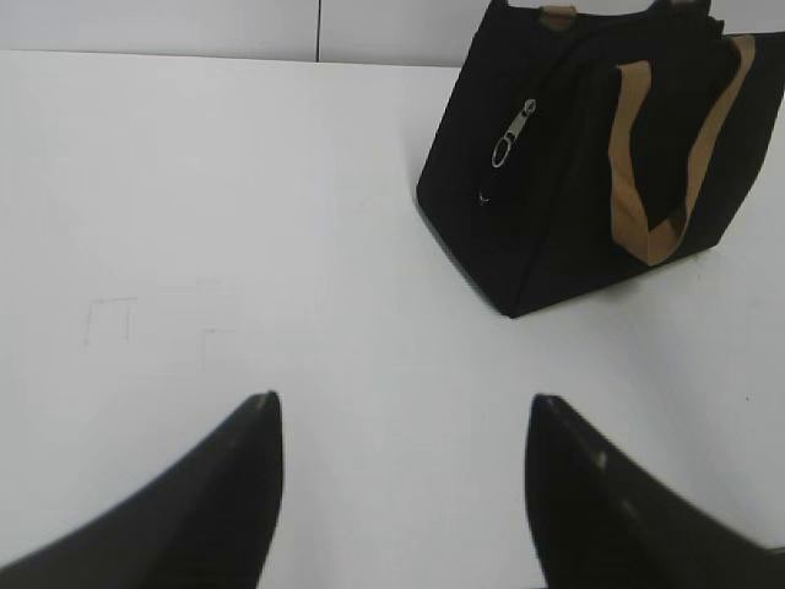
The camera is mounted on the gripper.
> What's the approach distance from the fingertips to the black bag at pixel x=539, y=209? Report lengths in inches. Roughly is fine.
About 11 inches along the axis.
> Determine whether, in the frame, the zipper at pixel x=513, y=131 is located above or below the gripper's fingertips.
The zipper at pixel x=513, y=131 appears above the gripper's fingertips in the frame.
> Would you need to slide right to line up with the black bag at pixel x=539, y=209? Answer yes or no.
Yes
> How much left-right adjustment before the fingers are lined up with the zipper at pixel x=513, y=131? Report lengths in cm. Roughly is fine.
For the zipper at pixel x=513, y=131: 7 centimeters right.
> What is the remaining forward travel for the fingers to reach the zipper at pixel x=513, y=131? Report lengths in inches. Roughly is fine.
Roughly 11 inches.
